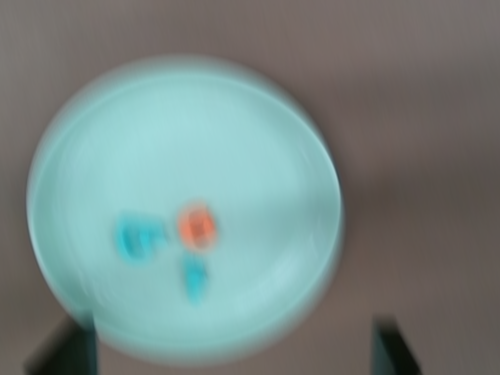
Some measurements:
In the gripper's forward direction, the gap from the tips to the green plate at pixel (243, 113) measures 0.152 meters.
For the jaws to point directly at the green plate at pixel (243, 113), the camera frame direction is up.
